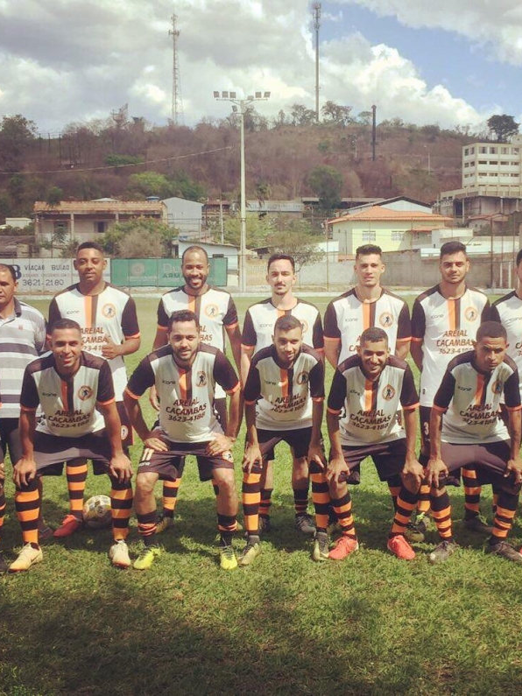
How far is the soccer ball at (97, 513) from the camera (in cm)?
603.1
